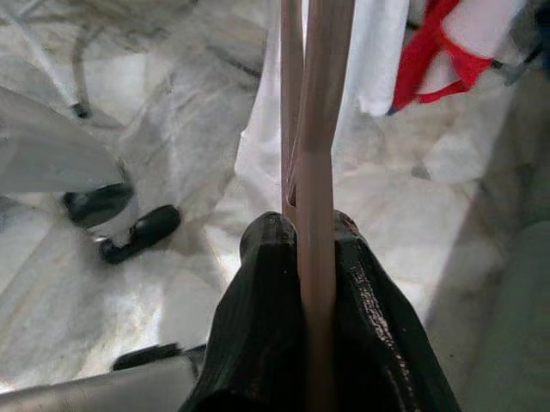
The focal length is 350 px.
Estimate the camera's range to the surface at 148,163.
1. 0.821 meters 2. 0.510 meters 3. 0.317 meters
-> 1
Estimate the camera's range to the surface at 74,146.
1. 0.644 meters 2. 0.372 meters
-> 2
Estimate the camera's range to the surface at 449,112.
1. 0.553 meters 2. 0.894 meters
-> 2
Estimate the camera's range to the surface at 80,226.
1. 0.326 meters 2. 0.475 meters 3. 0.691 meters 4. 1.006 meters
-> 2
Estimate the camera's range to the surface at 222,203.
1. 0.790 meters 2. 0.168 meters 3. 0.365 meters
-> 1
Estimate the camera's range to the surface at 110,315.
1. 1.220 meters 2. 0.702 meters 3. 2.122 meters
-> 2
